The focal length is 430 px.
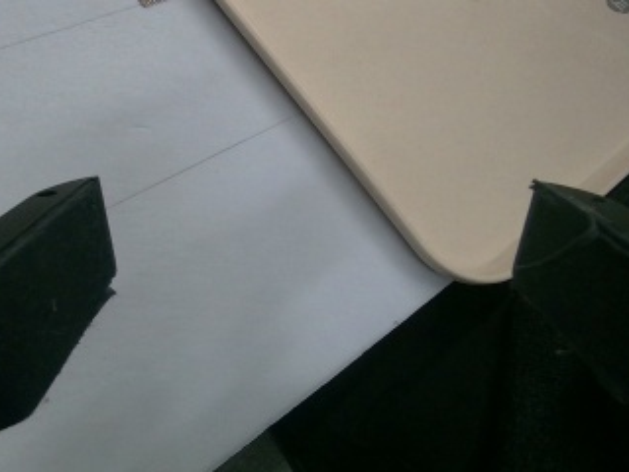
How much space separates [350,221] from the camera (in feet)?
0.64

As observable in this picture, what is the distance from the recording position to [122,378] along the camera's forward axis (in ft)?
0.48

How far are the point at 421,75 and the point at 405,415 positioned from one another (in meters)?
0.17

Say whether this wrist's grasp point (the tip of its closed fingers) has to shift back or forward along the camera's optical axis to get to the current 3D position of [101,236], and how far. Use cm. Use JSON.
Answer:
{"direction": "back", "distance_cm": 2.5}

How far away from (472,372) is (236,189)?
13.2 cm

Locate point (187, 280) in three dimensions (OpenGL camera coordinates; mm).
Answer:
(-50, -17, -164)

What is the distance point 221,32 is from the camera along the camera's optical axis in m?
0.21

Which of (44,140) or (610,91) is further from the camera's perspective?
(610,91)

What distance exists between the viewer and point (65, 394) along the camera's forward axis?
13.9 centimetres

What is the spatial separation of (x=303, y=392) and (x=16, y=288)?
12.0cm

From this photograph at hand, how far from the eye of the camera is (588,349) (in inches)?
2.92

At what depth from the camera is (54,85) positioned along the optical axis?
0.586 feet

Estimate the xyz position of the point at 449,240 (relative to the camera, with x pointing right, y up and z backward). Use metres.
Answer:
(0.062, -0.002, -0.202)

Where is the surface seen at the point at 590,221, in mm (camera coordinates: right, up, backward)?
(46, 2, -74)

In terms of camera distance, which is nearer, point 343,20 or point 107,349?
point 107,349

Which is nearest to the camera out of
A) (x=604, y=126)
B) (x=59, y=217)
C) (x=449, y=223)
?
(x=59, y=217)

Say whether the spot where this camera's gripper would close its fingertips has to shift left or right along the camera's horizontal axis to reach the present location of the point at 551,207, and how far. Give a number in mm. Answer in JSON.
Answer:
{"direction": "right", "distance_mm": 47}

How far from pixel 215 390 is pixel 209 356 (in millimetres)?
12

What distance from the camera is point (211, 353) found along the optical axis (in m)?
0.16

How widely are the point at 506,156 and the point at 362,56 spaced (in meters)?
0.09

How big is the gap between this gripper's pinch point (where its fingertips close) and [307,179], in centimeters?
9.1

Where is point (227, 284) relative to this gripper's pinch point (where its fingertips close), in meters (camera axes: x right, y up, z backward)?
(-0.032, -0.024, -0.061)

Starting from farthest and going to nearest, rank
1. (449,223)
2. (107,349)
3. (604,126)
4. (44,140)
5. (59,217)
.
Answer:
1. (604,126)
2. (449,223)
3. (44,140)
4. (107,349)
5. (59,217)

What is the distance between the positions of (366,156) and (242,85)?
6.9cm

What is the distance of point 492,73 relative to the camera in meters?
0.25

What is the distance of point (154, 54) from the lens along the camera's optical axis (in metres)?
0.20

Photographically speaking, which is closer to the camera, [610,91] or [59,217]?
[59,217]
